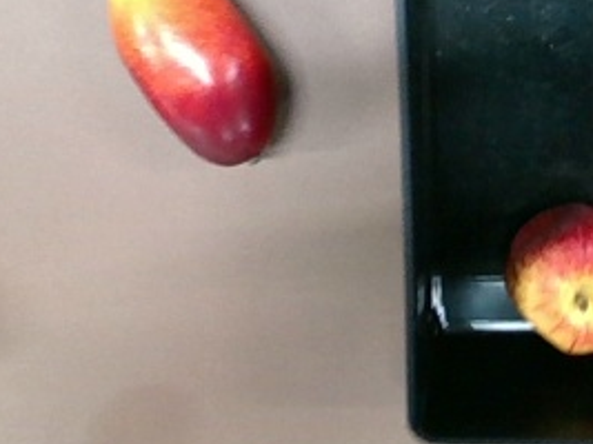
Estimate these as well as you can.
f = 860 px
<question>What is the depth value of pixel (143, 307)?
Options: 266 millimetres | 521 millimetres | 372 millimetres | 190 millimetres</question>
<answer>521 millimetres</answer>
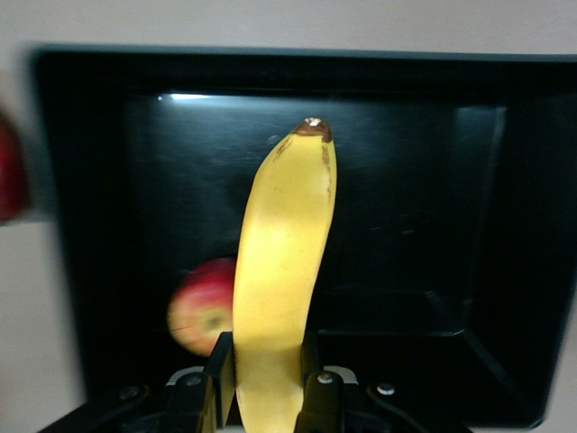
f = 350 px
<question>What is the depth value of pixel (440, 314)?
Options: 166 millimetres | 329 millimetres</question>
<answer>329 millimetres</answer>
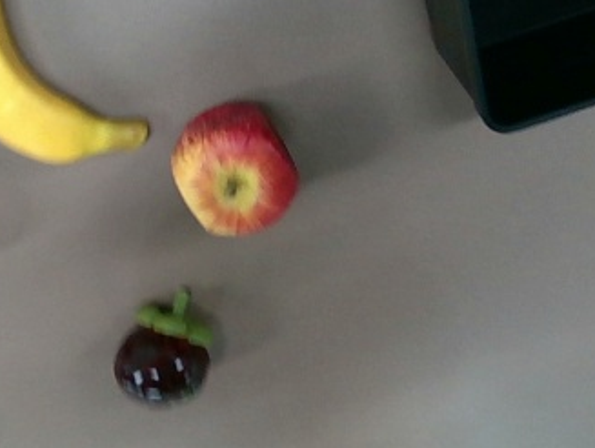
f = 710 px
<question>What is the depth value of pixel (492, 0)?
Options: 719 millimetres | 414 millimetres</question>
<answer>414 millimetres</answer>
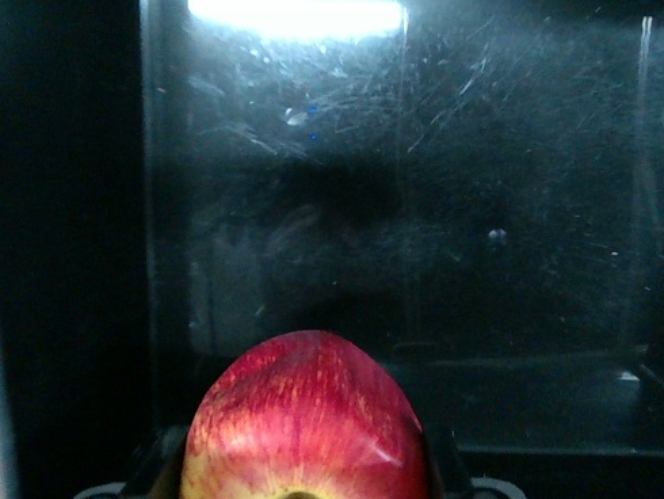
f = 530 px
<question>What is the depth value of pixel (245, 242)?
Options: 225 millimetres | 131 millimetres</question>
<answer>225 millimetres</answer>
